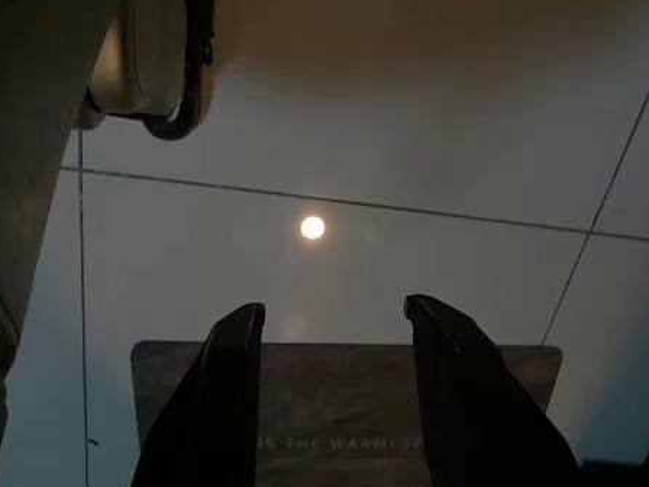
What is the true 3D distance from the spot at pixel (x=568, y=254) to the spot at pixel (x=76, y=347)? Use cm. Roughly is fine. Reply in plain English.
~62 centimeters
How far from the camera would you say the spot at pixel (x=386, y=225) is? Use cm. Roughly is fine. Reply in plain English.
Approximately 68 centimeters.
Checking: how far is the spot at pixel (x=228, y=276) from my camera right now? Use cm. Roughly is fine. Reply in plain English.
It's 70 centimeters away.
If I'm looking through this camera, how far away is the spot at pixel (x=596, y=189)? Use cm. Roughly is fine. Reply in plain English.
About 68 centimeters from the camera.
In this picture, how far from the camera is the spot at pixel (x=189, y=263)? Use cm. Roughly is fine. Reply in plain English.
Roughly 68 centimeters.
i need the depth for the spot at pixel (x=251, y=105)
Use cm. Roughly is fine. Reply in plain English.
Approximately 60 centimeters.
